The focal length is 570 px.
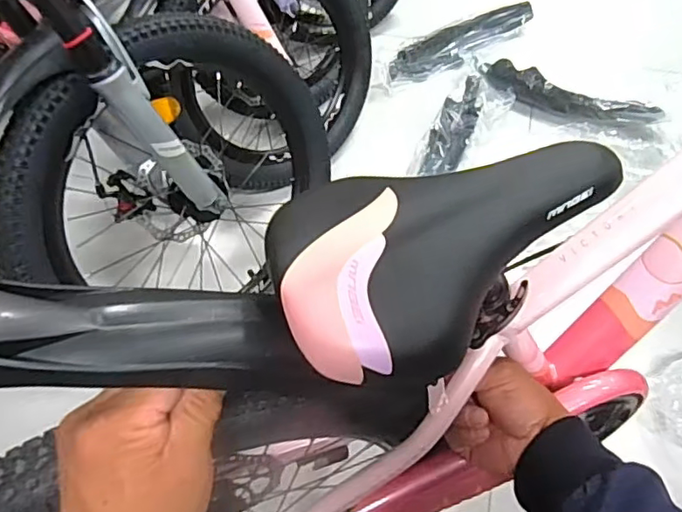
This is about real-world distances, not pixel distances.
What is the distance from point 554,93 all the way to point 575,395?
0.760 m

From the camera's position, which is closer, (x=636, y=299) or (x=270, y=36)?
(x=636, y=299)

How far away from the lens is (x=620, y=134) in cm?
109.4

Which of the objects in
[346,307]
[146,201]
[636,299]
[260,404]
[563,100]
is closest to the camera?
[346,307]

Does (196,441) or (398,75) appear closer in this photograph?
(196,441)

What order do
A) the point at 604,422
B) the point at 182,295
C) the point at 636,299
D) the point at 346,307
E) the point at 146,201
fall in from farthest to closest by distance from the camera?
the point at 146,201
the point at 604,422
the point at 636,299
the point at 182,295
the point at 346,307

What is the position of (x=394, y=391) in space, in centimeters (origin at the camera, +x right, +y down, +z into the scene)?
(4.6, 10.7, 48.2)

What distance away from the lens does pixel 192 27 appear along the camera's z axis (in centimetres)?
74.7

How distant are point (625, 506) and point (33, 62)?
0.692 m

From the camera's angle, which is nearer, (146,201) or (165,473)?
(165,473)

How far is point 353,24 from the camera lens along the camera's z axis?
40.52 inches

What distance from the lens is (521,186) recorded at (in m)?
0.353

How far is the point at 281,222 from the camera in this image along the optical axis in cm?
37.3

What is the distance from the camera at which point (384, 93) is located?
121.4cm

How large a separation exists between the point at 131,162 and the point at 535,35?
103.3cm

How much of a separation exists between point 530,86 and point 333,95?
0.426m

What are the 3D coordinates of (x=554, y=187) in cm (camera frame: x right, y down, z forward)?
(13.6, -4.4, 34.9)

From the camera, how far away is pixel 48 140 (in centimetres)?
67.1

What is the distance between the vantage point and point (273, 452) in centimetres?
64.5

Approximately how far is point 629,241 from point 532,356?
0.516 ft

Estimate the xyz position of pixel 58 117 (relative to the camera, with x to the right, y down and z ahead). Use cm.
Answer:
(-31.6, -16.1, 67.0)

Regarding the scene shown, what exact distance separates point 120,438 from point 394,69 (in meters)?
1.045

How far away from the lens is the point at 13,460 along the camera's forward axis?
1.377 feet
